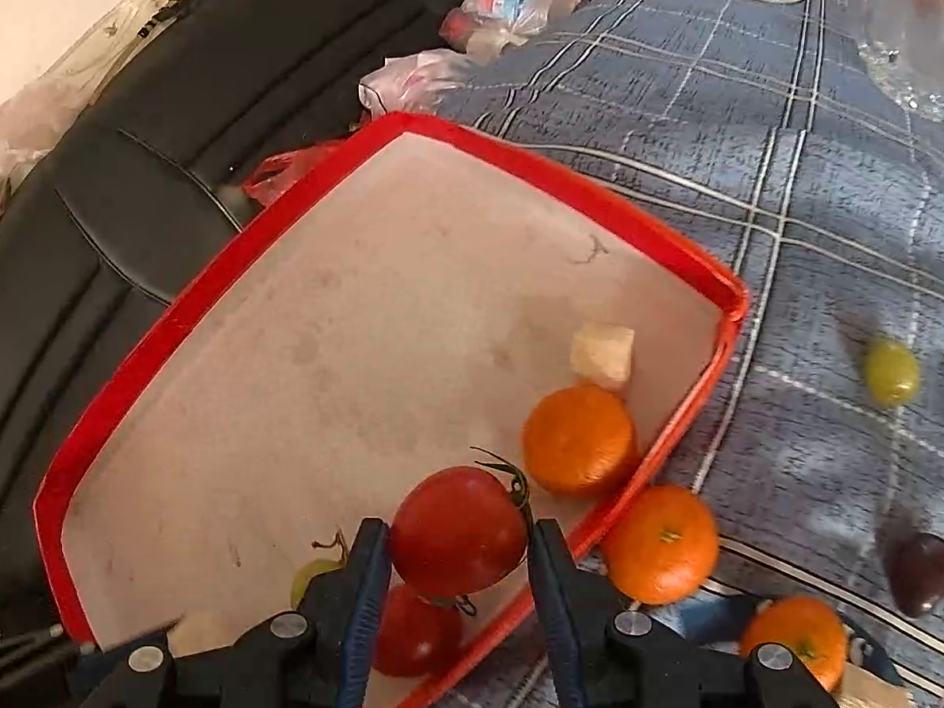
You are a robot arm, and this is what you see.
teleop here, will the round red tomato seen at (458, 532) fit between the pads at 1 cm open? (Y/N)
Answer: N
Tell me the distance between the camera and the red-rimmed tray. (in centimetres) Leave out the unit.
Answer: 20.5
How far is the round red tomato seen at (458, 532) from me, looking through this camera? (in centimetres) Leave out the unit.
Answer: 10.5
